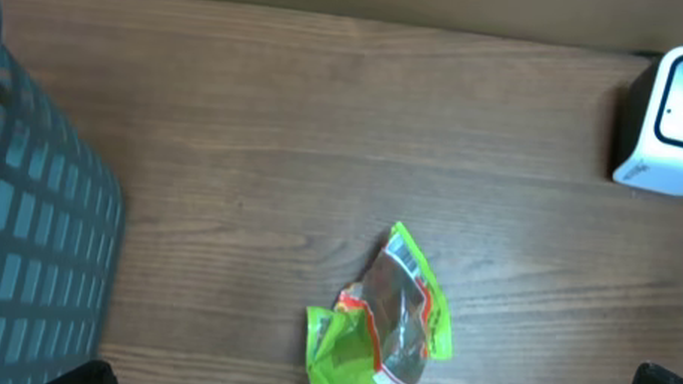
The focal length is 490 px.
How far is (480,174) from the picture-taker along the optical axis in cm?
50.3

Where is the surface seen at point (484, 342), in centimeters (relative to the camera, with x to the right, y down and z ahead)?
(13.8, 14.5, 45.1)

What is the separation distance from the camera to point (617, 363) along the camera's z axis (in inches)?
17.49

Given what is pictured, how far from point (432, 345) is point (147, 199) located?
31.4cm

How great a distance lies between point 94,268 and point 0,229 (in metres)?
0.14

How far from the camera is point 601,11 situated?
1.628 feet

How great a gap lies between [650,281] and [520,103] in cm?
22.8

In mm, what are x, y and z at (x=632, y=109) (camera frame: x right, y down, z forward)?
(301, -85, 487)

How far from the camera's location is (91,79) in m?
0.54

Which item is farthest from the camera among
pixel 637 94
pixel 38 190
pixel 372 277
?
pixel 637 94

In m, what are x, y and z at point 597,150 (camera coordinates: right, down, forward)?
(0.276, -0.045, 0.510)

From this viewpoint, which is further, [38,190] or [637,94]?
[637,94]

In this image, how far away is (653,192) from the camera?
49.6 centimetres

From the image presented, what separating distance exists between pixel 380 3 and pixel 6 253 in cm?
41.9

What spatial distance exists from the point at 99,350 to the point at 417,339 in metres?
0.29

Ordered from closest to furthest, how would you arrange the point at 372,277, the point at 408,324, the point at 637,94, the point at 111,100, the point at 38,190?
1. the point at 38,190
2. the point at 408,324
3. the point at 372,277
4. the point at 637,94
5. the point at 111,100

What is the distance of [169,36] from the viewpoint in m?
0.55

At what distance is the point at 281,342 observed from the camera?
1.487 ft

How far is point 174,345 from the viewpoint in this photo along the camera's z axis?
1.487ft

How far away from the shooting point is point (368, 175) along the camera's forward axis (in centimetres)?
50.3

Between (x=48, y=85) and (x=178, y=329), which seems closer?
(x=178, y=329)

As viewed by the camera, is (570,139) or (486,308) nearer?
(486,308)

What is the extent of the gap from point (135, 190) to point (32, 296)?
0.19 meters
